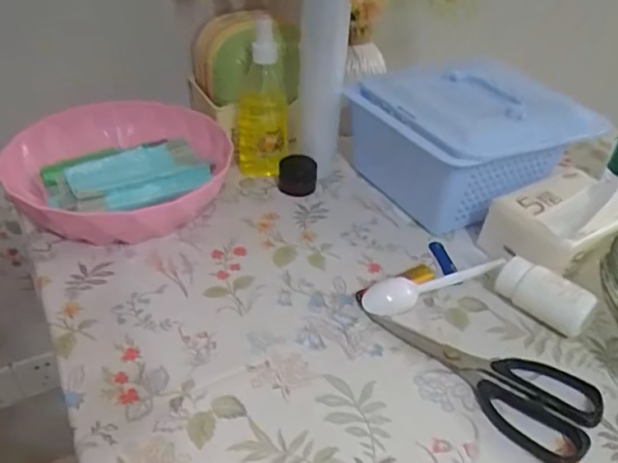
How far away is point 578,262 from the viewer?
51.1cm

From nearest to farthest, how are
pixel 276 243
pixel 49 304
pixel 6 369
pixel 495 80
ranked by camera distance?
pixel 49 304 < pixel 276 243 < pixel 495 80 < pixel 6 369

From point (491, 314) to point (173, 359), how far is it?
28.0cm

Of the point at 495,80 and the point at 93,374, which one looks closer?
the point at 93,374

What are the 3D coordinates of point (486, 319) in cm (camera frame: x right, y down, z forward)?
(15.7, 7.9, 48.6)

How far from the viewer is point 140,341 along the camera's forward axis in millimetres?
438

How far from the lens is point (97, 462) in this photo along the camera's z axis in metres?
0.353

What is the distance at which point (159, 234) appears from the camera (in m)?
0.539

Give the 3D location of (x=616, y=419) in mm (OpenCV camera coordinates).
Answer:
(228, 140, 410)

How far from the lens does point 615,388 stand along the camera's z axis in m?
0.433

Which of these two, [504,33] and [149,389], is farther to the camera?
[504,33]

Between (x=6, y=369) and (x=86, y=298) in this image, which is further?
(x=6, y=369)

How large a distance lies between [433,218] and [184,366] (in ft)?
0.960

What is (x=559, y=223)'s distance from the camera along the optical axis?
492 mm

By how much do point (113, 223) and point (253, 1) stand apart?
0.332 meters

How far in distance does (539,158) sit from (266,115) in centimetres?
29.2

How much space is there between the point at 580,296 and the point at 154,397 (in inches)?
13.90

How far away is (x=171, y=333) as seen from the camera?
1.476ft

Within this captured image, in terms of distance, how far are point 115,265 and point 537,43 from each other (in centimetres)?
74.2

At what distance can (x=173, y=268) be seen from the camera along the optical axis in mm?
513

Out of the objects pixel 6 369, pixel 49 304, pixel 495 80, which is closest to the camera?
pixel 49 304

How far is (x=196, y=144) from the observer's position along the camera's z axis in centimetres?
66.9

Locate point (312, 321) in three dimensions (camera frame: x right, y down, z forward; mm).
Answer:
(3, 79, 472)
